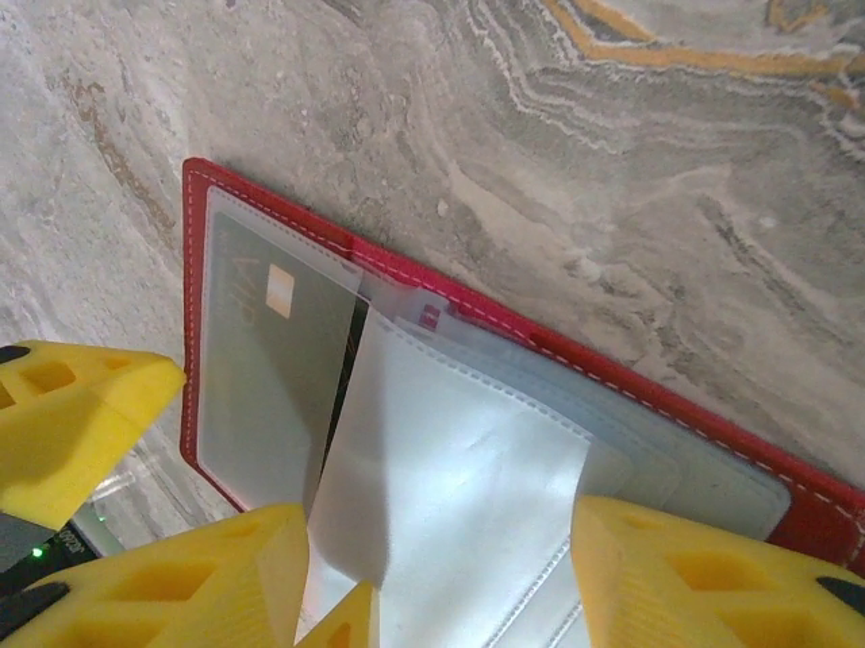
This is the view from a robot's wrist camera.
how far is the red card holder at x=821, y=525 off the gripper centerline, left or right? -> Right 5.4 centimetres
